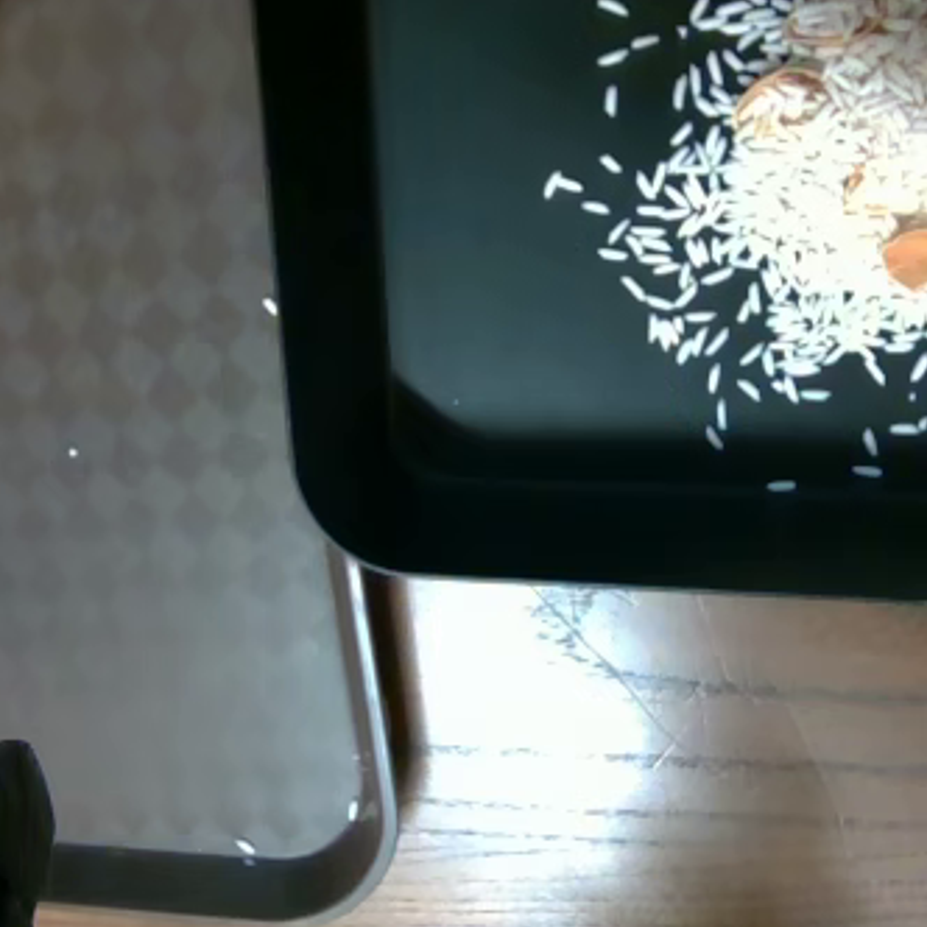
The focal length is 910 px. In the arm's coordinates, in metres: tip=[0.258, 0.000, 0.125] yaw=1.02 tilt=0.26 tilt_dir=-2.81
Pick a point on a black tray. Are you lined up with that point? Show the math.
Black tray: at (501, 450)
Spot straight below the gripper: (592, 485)
Error right in the image: about -0.024 m
Error up in the image: about 0.008 m
Image right, in the arm's axes = (cos(yaw), sin(yaw)) = (cos(1.02), sin(1.02)) = (0.523, 0.852)
Image up, in the arm's axes = (-sin(yaw), cos(yaw)) = (-0.852, 0.523)
Move = error right * image right + error up * image up = -0.024 * (0.523, 0.852) + 0.008 * (-0.852, 0.523) = (-0.019, -0.016) m
Target = tip + move = (0.258, 0.000) + (-0.019, -0.016) = (0.239, -0.016) m
Distance to move = sqrt((-0.019)^2 + (-0.016)^2) = 0.025 m
Lined up (within 0.02 m)? 0.025 >= 0.02, so no
